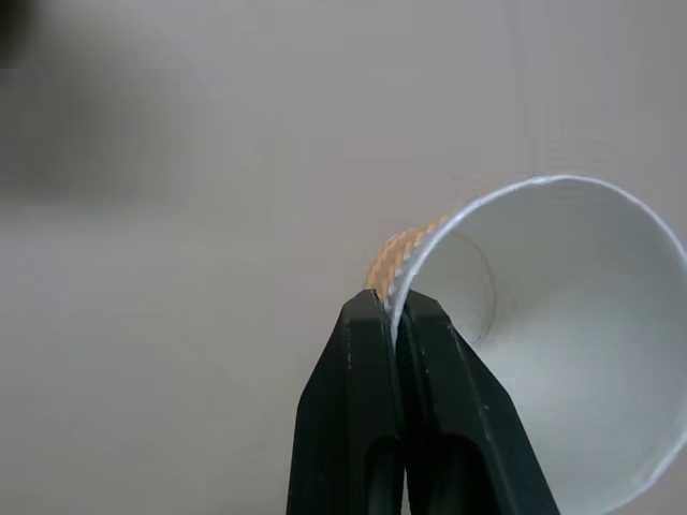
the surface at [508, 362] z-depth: 14.4 centimetres
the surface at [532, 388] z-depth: 12.7 centimetres
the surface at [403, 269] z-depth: 8.6 centimetres
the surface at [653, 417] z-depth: 9.6 centimetres
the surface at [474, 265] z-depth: 15.2 centimetres
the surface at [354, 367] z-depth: 6.5 centimetres
